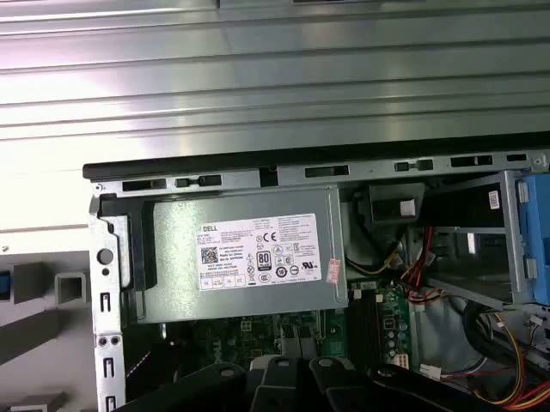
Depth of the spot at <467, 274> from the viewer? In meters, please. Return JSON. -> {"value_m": 0.328}
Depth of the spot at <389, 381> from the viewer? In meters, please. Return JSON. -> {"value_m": 0.099}
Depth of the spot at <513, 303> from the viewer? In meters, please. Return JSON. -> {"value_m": 0.214}
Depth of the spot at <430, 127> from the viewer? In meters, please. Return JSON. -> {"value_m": 0.376}
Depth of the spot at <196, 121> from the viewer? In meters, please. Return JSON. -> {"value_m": 0.377}
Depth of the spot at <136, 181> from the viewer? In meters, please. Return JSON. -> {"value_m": 0.206}
